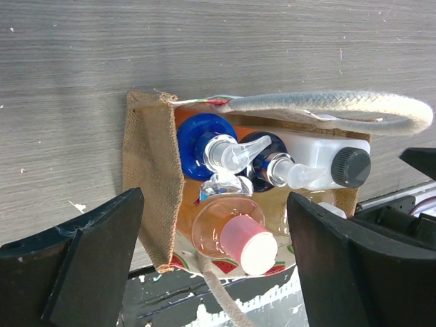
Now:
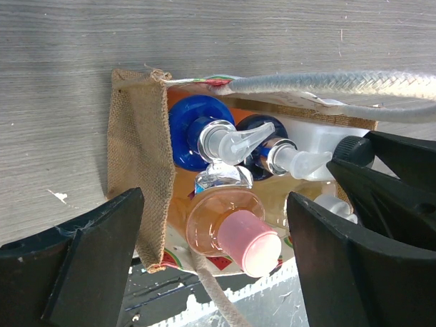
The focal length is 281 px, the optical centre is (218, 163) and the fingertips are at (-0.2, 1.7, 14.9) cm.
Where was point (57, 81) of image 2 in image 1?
[79, 103]
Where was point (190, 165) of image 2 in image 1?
[198, 176]
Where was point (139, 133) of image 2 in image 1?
[152, 148]
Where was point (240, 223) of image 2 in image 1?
[239, 226]
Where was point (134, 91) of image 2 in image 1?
[146, 111]
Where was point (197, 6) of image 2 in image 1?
[203, 33]
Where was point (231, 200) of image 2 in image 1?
[233, 206]
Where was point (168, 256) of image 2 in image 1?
[176, 259]
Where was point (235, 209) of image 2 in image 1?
[236, 214]
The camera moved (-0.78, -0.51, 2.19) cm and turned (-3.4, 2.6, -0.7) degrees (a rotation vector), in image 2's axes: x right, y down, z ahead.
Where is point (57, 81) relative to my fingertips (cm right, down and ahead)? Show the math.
In image 1: (79, 103)
Lens distortion: small
Without the rotation = (79, 103) rotated by (3.4, -2.6, 0.7) degrees = (61, 82)
Disparity in x = 61 − 57 = 4 px, too small to triangulate
Depth by eye ≈ 26.3 cm
Right of the camera ≈ -15.3 cm
Down from the camera ≈ -7.8 cm
Offset = (right, down, depth) − fingertips = (-15.3, -7.8, 26.3) − (-0.2, 1.7, 14.9) = (-15.1, -9.5, 11.4) cm
Between the fingers? no
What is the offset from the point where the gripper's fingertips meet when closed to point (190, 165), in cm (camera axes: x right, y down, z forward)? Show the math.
In image 1: (198, 176)
Lens distortion: small
Without the rotation = (198, 176) rotated by (3.4, -2.6, 0.7) degrees = (185, 159)
Disparity in y = 159 − 165 = -6 px, too small to triangulate
Depth by eye ≈ 19.4 cm
Right of the camera = (x − centre x) × depth / focal length = (190 − 218) × 19.4 / 281 = -1.9 cm
Down from the camera = (y − centre y) × depth / focal length = (165 − 163) × 19.4 / 281 = 0.1 cm
Offset = (right, down, depth) − fingertips = (-1.9, 0.1, 19.4) − (-0.2, 1.7, 14.9) = (-1.7, -1.6, 4.5) cm
Between the fingers? no
